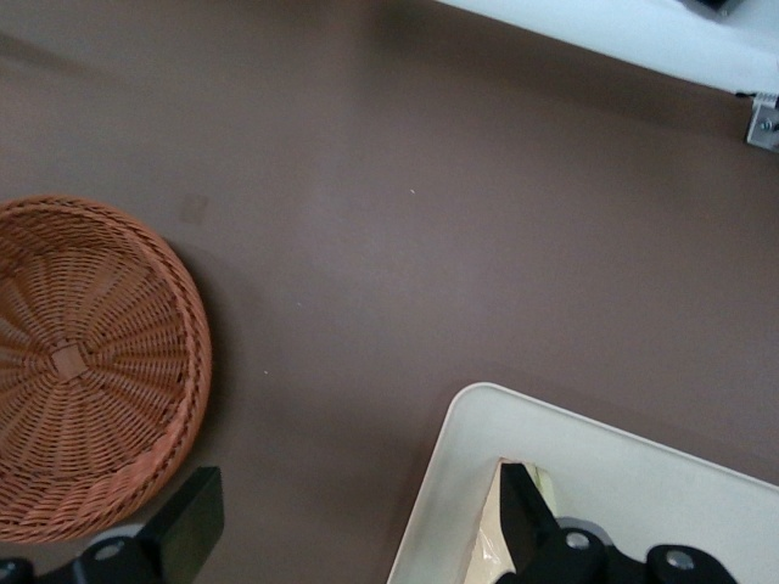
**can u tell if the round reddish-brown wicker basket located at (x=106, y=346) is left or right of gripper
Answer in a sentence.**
To grasp the round reddish-brown wicker basket located at (x=106, y=346), the jaws have to slide left.

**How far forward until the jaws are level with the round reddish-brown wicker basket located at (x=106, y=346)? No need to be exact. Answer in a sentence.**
The fingertips would come level with the round reddish-brown wicker basket located at (x=106, y=346) after a forward move of 279 millimetres.

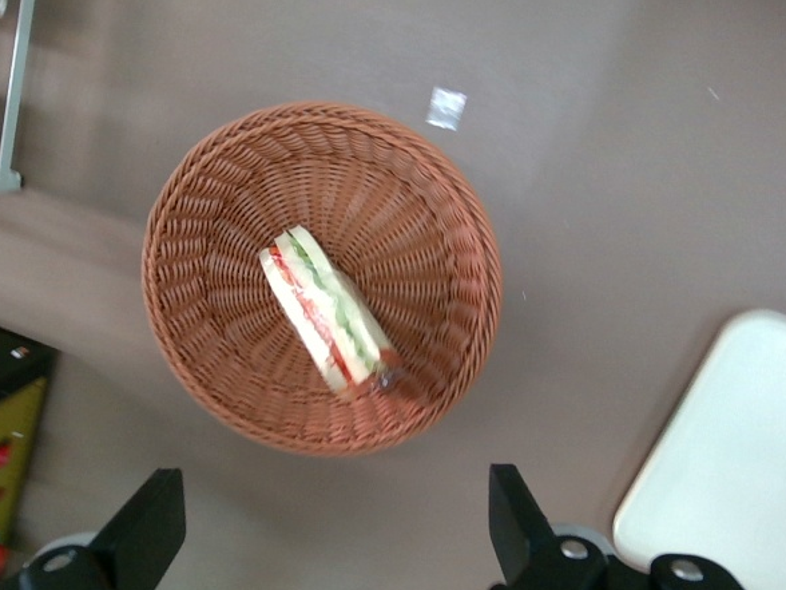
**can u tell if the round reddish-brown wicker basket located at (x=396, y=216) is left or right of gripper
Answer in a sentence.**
To grasp the round reddish-brown wicker basket located at (x=396, y=216), the jaws have to slide right.

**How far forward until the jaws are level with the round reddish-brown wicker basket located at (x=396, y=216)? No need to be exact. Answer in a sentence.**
The fingertips would come level with the round reddish-brown wicker basket located at (x=396, y=216) after a forward move of 298 millimetres.

